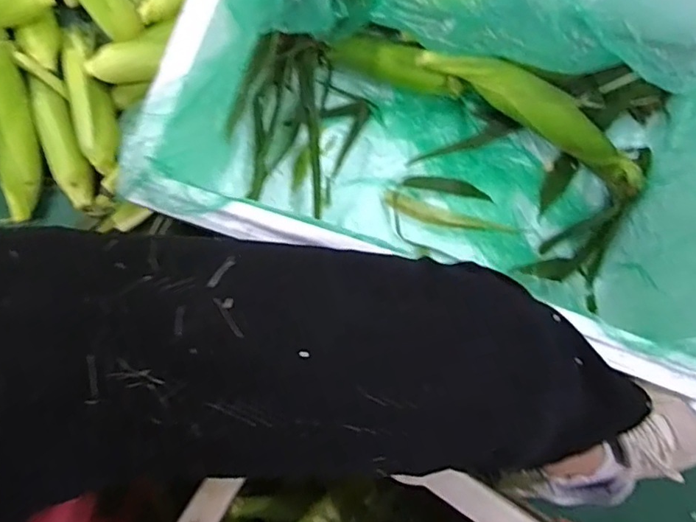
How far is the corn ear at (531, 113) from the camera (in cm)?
71.8
